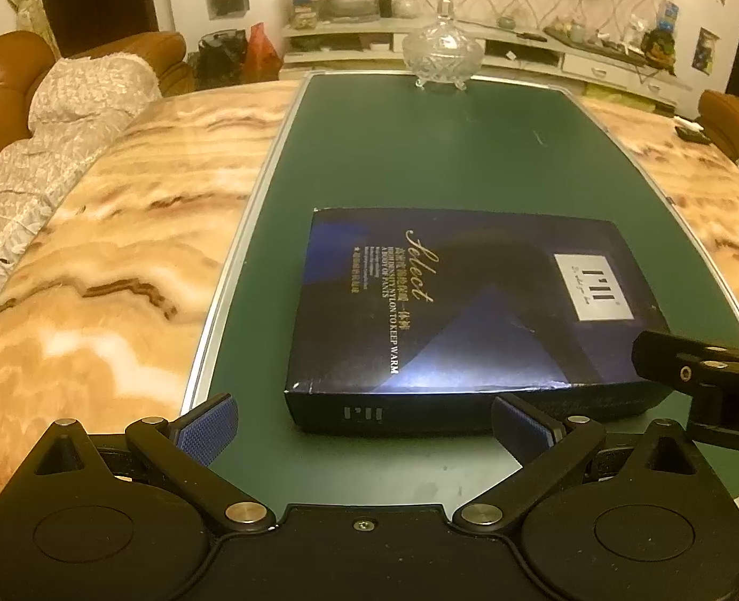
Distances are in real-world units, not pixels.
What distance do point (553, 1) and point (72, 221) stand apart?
2.49 m

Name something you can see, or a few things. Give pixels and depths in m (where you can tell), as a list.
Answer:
- marble table (103,255): 0.389 m
- green board (407,143): 0.509 m
- lidded crystal bowl (442,55): 0.593 m
- flat dark blue box (466,308): 0.246 m
- lace throw (38,130)

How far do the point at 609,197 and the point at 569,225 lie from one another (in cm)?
21.3

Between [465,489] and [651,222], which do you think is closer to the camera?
[465,489]

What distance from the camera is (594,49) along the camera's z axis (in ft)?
5.16

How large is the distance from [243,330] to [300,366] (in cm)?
10.9

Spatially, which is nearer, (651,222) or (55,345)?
(55,345)

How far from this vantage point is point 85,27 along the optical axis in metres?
1.55

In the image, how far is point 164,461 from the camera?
72 millimetres

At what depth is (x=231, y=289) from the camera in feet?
1.10

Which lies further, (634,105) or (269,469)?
(634,105)

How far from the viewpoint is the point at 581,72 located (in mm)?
1667

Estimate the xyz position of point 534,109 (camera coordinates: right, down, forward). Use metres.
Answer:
(0.300, -0.344, 0.620)

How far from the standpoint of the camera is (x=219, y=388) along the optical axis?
27.4 cm

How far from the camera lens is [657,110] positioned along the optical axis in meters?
1.77

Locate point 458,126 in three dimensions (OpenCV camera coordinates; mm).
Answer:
(134, -261, 552)

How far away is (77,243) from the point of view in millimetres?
406

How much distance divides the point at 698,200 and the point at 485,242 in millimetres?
531
